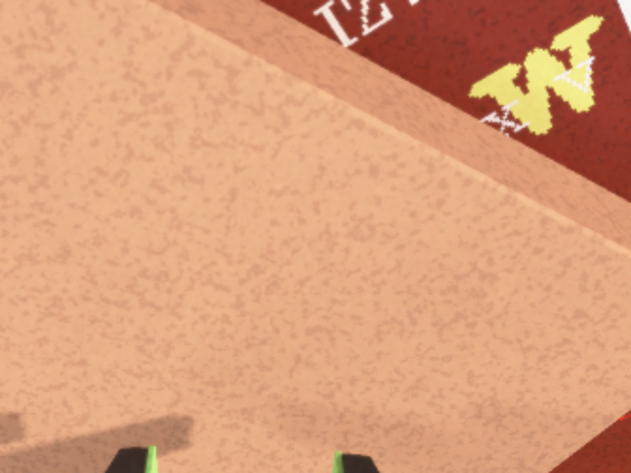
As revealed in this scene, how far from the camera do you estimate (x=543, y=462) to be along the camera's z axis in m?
0.174

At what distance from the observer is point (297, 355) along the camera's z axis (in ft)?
0.487

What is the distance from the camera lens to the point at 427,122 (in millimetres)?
132

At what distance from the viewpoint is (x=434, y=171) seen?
0.417ft

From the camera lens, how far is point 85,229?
127 millimetres

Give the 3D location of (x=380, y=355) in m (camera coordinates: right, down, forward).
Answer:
(0.011, 0.022, 0.150)

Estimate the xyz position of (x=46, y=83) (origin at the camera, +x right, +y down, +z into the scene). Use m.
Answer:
(-0.038, -0.021, 0.112)

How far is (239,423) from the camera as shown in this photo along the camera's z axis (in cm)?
15.8

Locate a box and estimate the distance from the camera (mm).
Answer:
[233, 278], 136 mm

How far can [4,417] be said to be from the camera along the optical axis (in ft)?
0.499

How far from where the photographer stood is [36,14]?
10.6 centimetres
